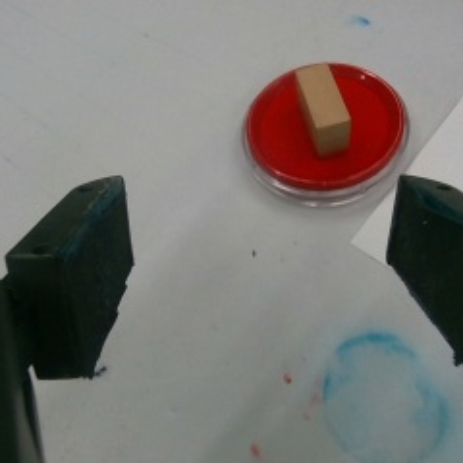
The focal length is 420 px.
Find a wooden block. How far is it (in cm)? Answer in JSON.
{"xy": [325, 114], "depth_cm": 17.6}
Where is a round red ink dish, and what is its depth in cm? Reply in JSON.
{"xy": [328, 180], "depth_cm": 18.9}
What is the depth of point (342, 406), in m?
0.16
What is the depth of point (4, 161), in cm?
25.0
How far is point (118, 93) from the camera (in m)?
0.26
